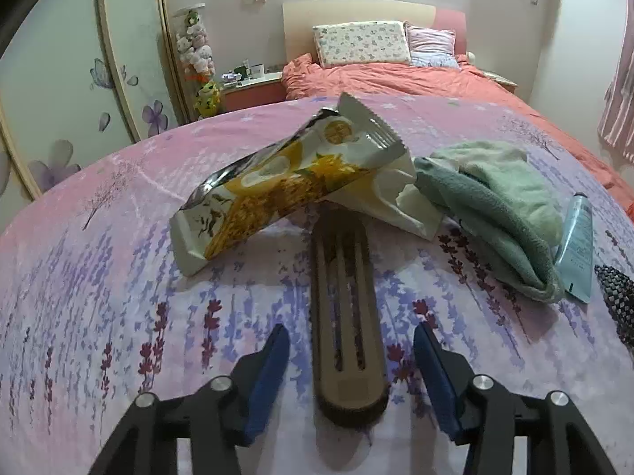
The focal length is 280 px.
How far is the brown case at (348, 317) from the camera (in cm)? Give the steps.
Physical size ≈ 3.2 cm
Edges: (310, 320), (378, 316)
Size in pixels = √((378 − 310)² + (320 − 316)²) = 68 px
Distance from the camera = focal length × physical size ÷ size in pixels = 280 × 3.2 ÷ 68 = 13.2 cm
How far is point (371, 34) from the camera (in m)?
1.360
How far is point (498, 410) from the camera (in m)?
0.062
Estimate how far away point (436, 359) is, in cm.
9.1
